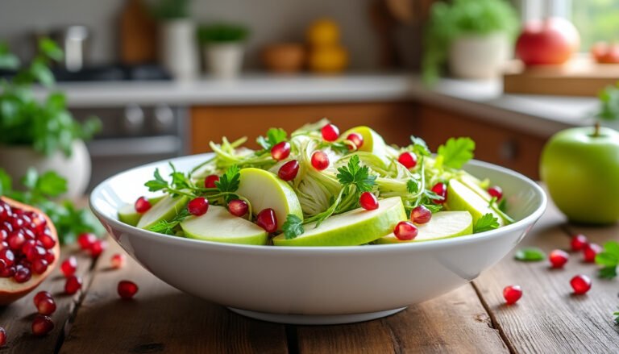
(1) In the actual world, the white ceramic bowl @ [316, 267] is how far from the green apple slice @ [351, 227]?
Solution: about 37 millimetres
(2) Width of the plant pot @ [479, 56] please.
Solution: about 92 millimetres
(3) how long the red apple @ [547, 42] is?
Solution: about 83 millimetres
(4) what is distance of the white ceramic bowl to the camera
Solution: about 715 millimetres
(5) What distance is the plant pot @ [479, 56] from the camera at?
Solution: about 1752 millimetres
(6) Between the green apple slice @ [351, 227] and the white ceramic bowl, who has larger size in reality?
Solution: the white ceramic bowl
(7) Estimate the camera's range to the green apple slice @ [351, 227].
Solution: about 734 millimetres
